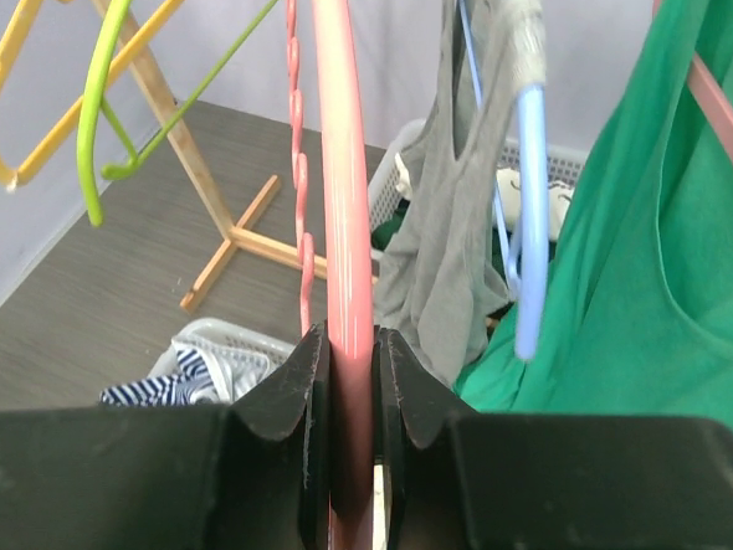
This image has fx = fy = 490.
far object point (170, 299) vs point (605, 144)	point (170, 299)
range point (605, 144) to point (0, 397)	0.825 m
point (534, 201) camera range	0.193 m
depth of point (414, 71)	0.707 m
range to point (713, 360)	0.282 m
distance camera to point (0, 397)	0.677 m
camera-to-point (20, 19) distance	0.337 m
